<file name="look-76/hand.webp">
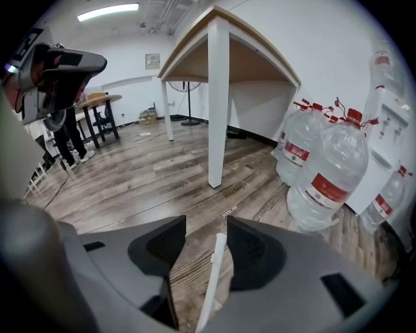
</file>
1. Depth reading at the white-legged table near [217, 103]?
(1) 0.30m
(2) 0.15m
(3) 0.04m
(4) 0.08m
1
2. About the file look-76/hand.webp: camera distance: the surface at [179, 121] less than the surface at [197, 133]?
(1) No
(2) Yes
1
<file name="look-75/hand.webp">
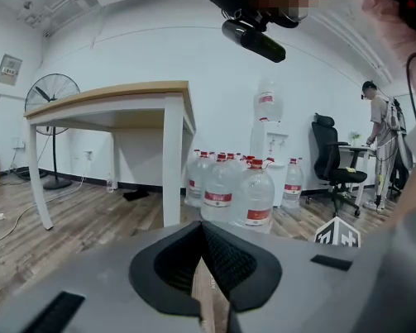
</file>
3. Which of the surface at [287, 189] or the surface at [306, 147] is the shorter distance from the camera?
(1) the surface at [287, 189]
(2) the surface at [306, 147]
1
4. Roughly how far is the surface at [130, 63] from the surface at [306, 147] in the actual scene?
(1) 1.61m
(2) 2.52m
2
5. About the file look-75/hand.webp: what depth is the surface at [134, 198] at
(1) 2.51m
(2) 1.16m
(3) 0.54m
2
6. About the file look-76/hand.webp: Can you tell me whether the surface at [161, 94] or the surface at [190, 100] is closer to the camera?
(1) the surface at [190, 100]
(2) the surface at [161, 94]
1
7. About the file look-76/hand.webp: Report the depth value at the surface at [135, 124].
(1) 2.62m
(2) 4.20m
1
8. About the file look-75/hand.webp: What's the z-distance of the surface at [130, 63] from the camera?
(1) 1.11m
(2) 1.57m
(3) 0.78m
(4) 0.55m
1
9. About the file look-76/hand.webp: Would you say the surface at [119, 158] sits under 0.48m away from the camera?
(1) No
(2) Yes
1
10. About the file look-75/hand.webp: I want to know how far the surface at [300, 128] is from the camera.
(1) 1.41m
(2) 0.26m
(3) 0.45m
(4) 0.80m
1
